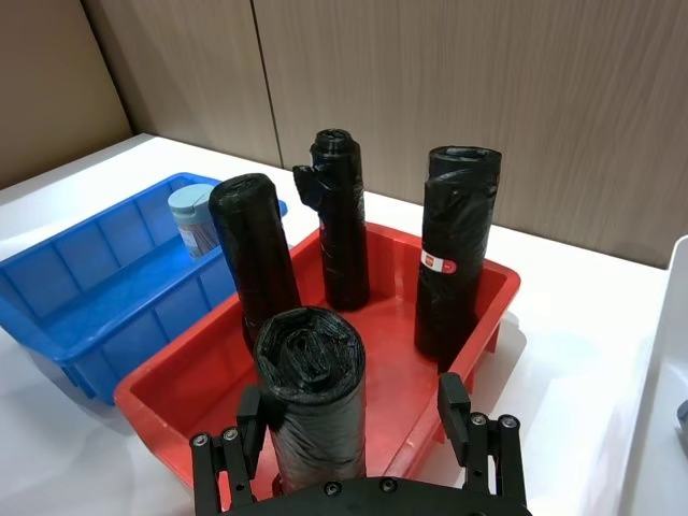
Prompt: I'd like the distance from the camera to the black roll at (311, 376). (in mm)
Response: Approx. 152 mm.

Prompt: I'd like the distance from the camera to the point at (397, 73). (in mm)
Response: Approx. 466 mm.

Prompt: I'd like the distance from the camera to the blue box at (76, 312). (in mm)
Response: Approx. 425 mm.

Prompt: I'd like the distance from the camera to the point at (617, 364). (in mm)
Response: Approx. 328 mm.

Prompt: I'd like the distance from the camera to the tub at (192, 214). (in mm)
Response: Approx. 419 mm.

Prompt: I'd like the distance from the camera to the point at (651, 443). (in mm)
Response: Approx. 277 mm.

